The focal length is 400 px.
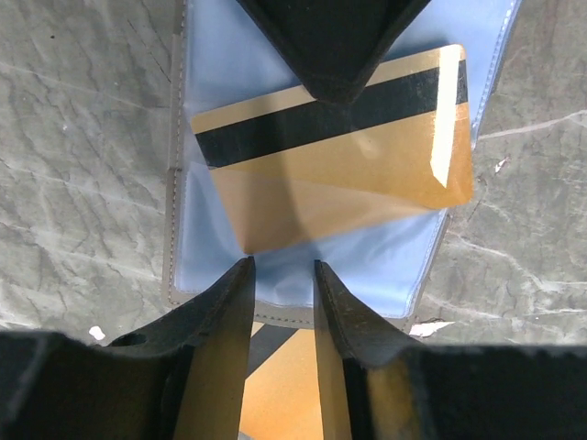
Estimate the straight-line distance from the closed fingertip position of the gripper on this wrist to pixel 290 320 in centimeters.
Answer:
2.9

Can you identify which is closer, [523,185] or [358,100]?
[358,100]

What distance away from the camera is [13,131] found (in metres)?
0.14

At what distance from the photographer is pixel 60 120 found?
0.445 ft

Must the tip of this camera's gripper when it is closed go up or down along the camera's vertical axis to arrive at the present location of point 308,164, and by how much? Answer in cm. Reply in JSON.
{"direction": "up", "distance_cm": 3.7}

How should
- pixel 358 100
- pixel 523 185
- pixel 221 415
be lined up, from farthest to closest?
1. pixel 523 185
2. pixel 358 100
3. pixel 221 415

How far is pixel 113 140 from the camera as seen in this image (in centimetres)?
13.9

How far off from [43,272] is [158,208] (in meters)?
0.06

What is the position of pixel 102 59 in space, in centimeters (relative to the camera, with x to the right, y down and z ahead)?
(-6.2, -5.2, 12.8)

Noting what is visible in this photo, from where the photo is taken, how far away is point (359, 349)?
69 mm

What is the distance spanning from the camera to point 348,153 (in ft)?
0.43

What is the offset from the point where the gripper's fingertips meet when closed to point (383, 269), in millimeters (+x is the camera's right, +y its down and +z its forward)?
(39, 1, 7)

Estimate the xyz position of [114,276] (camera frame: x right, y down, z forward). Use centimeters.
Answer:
(-7.2, 2.3, 16.0)

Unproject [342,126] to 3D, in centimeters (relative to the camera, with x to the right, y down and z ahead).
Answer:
(1.6, -3.0, 12.6)

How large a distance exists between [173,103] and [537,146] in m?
0.13

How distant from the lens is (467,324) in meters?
0.17

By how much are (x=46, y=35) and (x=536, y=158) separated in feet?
0.56

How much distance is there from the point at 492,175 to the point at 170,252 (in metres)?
0.13

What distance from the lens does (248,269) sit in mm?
129

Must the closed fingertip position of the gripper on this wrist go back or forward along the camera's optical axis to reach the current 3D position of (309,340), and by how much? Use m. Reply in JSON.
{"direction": "forward", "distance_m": 0.022}

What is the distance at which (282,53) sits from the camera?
98 millimetres

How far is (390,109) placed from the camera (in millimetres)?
123

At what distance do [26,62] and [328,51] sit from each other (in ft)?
0.33

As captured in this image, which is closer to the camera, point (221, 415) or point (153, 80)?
point (221, 415)

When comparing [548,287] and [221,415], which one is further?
[548,287]

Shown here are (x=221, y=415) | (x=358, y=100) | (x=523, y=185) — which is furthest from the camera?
(x=523, y=185)

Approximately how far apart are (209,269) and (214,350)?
0.08m
